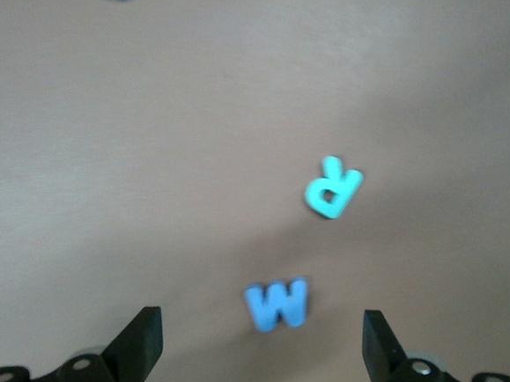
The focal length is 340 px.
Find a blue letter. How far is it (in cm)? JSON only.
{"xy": [275, 303], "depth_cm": 22.0}
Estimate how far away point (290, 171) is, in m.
0.216
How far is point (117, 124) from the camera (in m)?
0.204
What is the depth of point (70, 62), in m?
0.197
